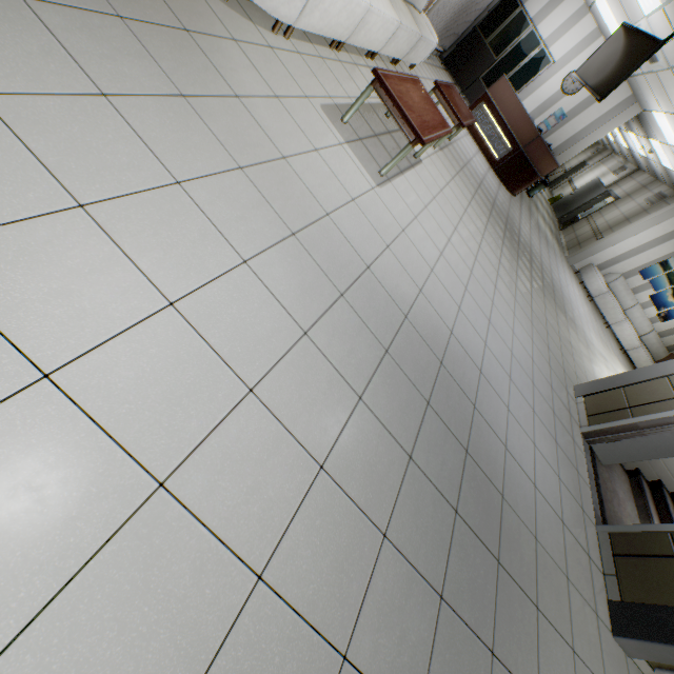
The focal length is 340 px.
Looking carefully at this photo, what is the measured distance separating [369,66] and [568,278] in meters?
8.90

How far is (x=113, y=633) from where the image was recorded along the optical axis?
0.93m

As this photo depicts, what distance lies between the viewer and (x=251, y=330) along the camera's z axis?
1649 mm

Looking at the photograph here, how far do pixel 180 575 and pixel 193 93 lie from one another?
97.9 inches

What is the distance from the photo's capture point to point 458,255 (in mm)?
4223

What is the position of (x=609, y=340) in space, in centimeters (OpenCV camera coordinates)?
(899, 12, 1112)

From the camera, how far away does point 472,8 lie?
340 inches

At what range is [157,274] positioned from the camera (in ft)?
4.72

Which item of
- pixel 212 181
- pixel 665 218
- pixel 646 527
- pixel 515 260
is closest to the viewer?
pixel 212 181

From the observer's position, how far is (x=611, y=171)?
16469mm

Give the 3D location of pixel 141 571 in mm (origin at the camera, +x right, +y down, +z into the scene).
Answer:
(-593, 712, 1023)

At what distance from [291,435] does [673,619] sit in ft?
12.2

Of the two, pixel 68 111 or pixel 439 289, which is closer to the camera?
pixel 68 111

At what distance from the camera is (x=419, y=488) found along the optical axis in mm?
2016

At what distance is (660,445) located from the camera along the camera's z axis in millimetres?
4312

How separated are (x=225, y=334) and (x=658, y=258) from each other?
14.7m

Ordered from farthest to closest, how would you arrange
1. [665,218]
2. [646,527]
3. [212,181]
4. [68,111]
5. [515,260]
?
1. [665,218]
2. [515,260]
3. [646,527]
4. [212,181]
5. [68,111]

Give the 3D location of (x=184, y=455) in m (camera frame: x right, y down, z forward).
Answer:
(-0.56, 0.43, 1.23)

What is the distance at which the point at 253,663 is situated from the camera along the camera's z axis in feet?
3.67

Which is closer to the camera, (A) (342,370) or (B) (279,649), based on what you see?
(B) (279,649)

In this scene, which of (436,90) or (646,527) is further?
(436,90)

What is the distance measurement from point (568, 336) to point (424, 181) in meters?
4.69

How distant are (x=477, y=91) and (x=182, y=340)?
41.2 ft
